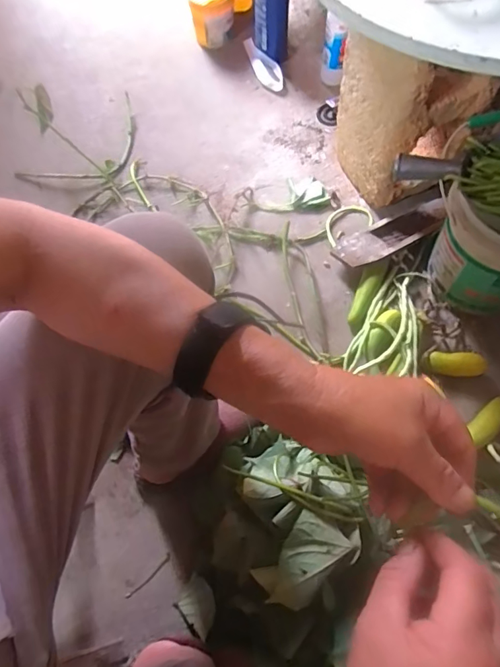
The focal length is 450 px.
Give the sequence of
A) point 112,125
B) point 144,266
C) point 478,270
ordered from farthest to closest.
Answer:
point 112,125 → point 478,270 → point 144,266

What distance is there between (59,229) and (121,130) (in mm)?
848

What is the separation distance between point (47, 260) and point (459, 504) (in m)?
0.283

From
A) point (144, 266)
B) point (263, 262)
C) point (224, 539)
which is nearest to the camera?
point (144, 266)

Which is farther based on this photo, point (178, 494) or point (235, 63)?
point (235, 63)

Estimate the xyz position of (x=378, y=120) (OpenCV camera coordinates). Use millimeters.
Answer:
(216, -356, 766)

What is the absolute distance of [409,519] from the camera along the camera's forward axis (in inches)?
10.72

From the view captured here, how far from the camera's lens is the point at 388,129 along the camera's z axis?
2.461 ft

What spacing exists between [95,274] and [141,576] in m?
0.530

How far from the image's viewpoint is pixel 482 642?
208 mm

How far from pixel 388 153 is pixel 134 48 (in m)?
0.768

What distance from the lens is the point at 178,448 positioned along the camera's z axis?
571 millimetres

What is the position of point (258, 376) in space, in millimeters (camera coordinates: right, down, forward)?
(5, 26, 272)

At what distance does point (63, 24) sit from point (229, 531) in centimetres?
126.9

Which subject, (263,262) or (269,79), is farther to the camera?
(269,79)

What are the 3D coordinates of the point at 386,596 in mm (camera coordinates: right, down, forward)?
(72, 140, 240)

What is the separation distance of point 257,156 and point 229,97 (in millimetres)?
189

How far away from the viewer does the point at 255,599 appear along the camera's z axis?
582 millimetres

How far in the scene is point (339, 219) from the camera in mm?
903

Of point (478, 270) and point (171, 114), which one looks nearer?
point (478, 270)

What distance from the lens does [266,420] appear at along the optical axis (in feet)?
0.932

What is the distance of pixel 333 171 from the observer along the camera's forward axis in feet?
3.089

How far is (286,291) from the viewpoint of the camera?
2.714 feet
